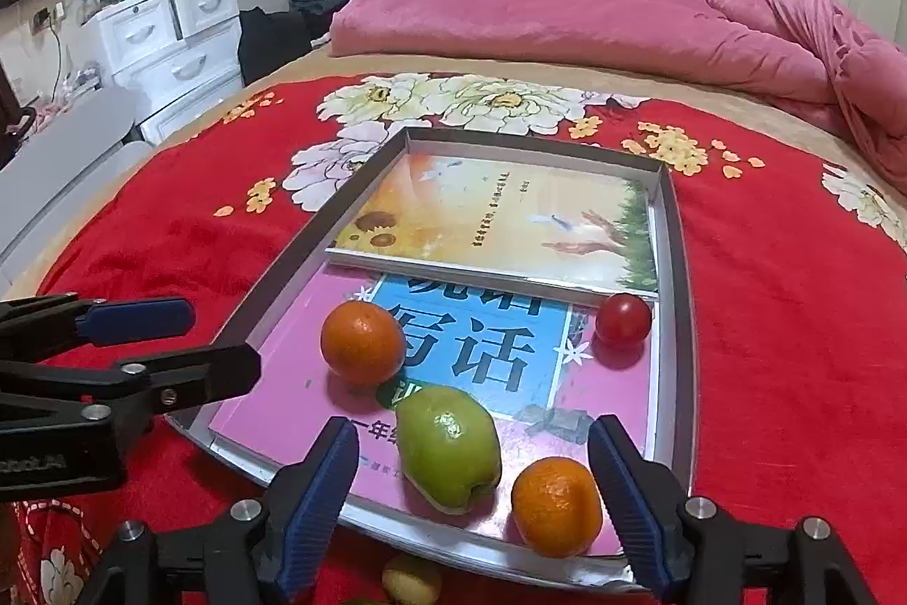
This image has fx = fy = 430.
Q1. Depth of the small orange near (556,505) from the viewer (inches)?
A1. Approximately 5.1 in

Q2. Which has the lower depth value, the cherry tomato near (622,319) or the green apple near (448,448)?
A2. The green apple

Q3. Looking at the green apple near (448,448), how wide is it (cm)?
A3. Approximately 3.8 cm

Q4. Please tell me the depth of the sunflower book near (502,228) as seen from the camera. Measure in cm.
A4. Approximately 27.4 cm

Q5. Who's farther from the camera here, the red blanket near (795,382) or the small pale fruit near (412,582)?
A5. The red blanket

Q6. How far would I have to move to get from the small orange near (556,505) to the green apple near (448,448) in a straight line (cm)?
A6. Approximately 4.3 cm

